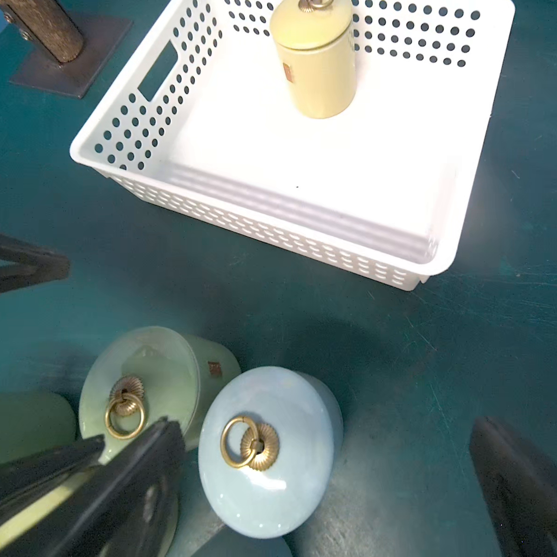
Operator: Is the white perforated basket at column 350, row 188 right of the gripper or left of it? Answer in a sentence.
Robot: To bring the tool in line with the white perforated basket at column 350, row 188, nudge it right.
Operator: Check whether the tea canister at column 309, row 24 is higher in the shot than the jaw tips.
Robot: Yes.
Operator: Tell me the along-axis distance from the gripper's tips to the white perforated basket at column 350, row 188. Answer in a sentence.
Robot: Counting only the direction the gripper points, the white perforated basket at column 350, row 188 is ahead of the jaw tips by 27 centimeters.
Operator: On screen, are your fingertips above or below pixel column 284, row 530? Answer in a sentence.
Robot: In the photo, the fingertips are above pixel column 284, row 530.
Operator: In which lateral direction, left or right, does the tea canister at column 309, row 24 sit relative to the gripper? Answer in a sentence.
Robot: In the photo, the tea canister at column 309, row 24 is found to the left of the gripper.
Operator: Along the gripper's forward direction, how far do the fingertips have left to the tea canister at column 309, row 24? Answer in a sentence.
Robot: In the gripper's forward direction, the gap from the tips to the tea canister at column 309, row 24 measures 29 centimeters.
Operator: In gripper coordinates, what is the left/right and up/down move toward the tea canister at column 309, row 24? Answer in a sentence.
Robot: The in-plane displacement from the gripper axis to the tea canister at column 309, row 24 amounts to 1 centimeter left and 15 centimeters up.
